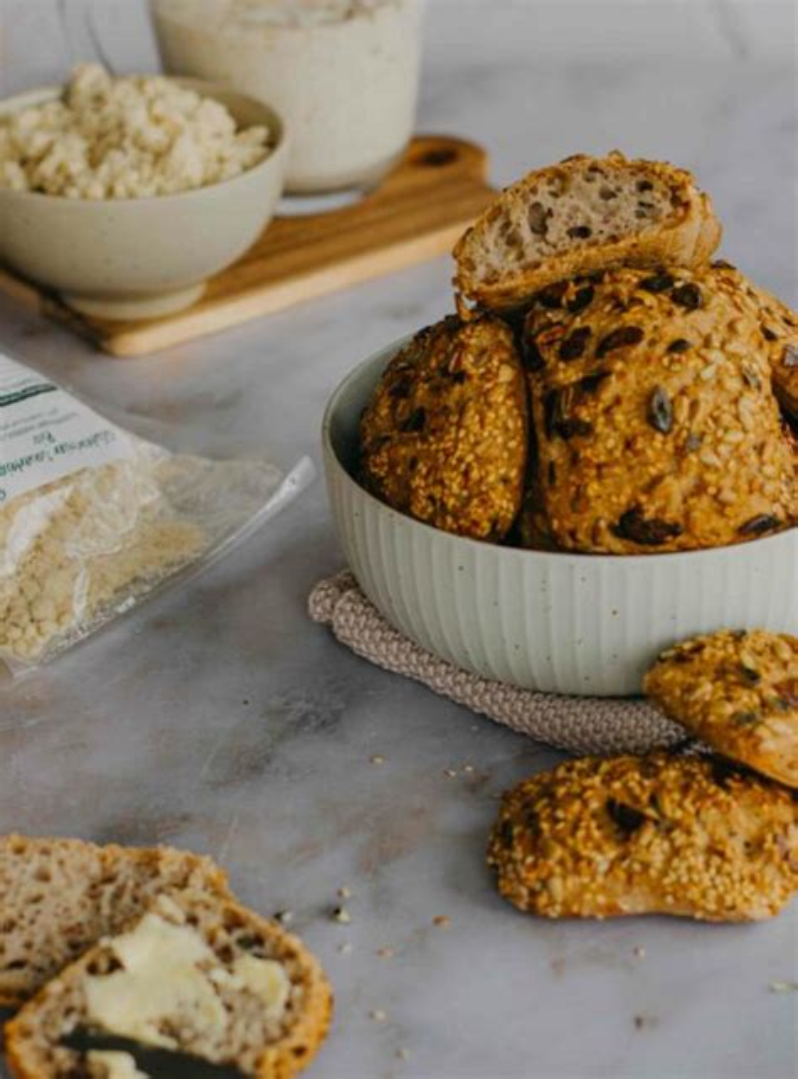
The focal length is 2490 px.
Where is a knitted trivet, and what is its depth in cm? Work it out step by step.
Pixel: (487, 694)
Opposite edges: (308, 606), (682, 741)
Span in the image = sqrt((682 - 308)^2 + (741 - 606)^2) = 398 px
Real span ≈ 14.7 cm
Distance = focal length * real span / span in the image = 2490 * 14.7 / 398 = 92.0 cm
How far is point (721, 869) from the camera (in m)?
0.82
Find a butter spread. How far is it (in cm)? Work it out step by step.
Pixel: (157, 985)
Opposite edges: (88, 1009), (216, 962)
Span in the image = sqrt((216 - 88)^2 + (1009 - 962)^2) = 136 px
Real span ≈ 4.3 cm
Distance = focal length * real span / span in the image = 2490 * 4.3 / 136 = 78.7 cm
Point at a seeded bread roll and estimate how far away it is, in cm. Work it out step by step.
Pixel: (583, 226)
Opposite edges: (455, 256), (707, 196)
Span in the image = sqrt((707 - 455)^2 + (256 - 196)^2) = 259 px
Real span ≈ 9.4 cm
Distance = focal length * real span / span in the image = 2490 * 9.4 / 259 = 90.4 cm
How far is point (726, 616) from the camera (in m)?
0.88
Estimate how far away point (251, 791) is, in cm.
91.5
